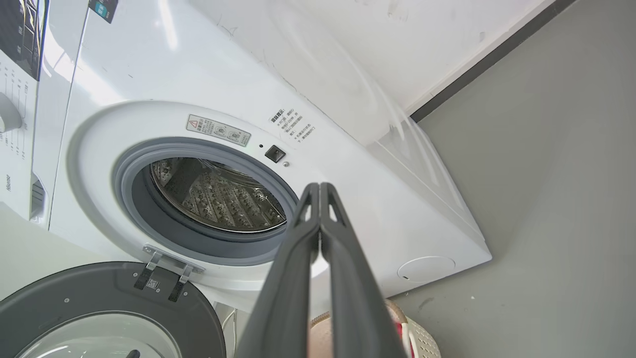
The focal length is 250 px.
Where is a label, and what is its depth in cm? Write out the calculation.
Pixel: (199, 125)
Endpoints: (187, 121), (249, 139)
Size in the image = sqrt((249 - 187)**2 + (139 - 121)**2) = 65 px
Physical size ~ 8.1 cm
Distance from the camera = focal length * physical size / size in the image = 250 * 8.1 / 65 = 31.2 cm
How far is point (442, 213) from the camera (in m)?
0.395
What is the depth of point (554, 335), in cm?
35.7
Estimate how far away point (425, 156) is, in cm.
58.4
